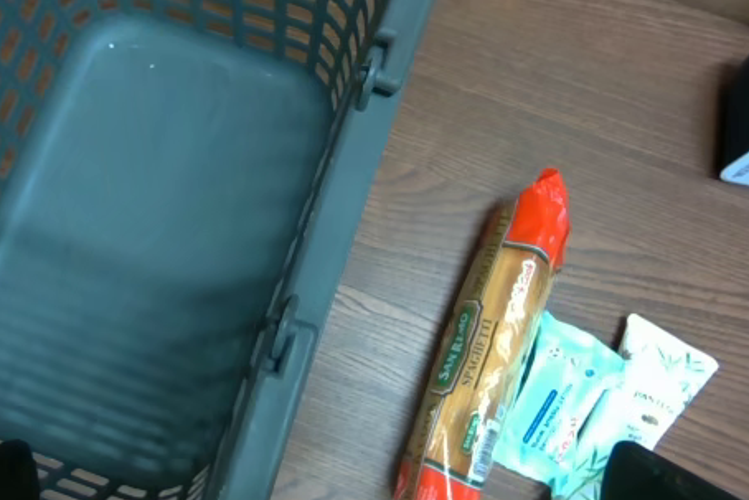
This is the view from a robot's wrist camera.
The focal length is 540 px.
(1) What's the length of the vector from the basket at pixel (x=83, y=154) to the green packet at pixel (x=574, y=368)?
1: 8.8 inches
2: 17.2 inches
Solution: 2
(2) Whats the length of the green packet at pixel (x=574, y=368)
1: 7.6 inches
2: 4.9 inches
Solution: 2
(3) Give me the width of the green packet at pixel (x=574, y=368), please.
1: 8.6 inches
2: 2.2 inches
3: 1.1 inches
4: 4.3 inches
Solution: 2
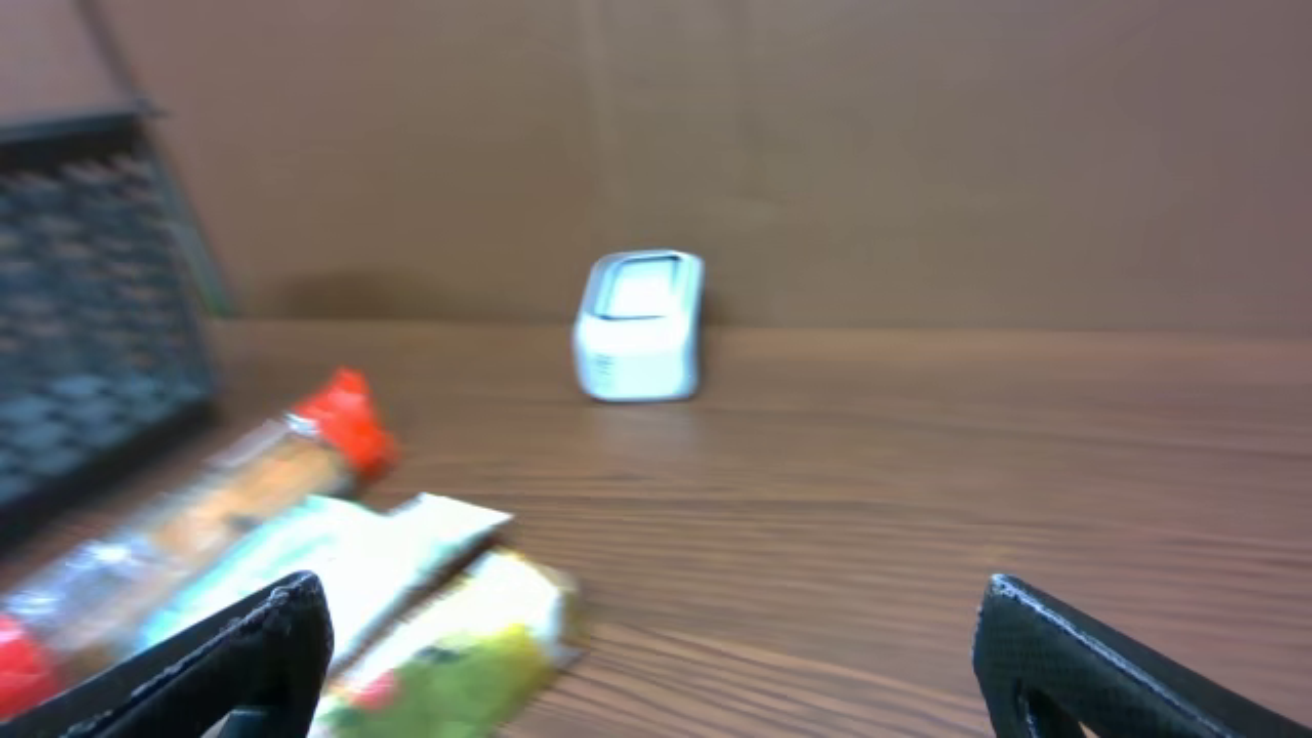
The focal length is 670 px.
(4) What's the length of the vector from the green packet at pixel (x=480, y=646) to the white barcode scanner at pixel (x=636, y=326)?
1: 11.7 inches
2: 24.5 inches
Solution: 1
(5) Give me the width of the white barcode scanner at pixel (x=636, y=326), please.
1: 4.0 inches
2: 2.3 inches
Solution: 1
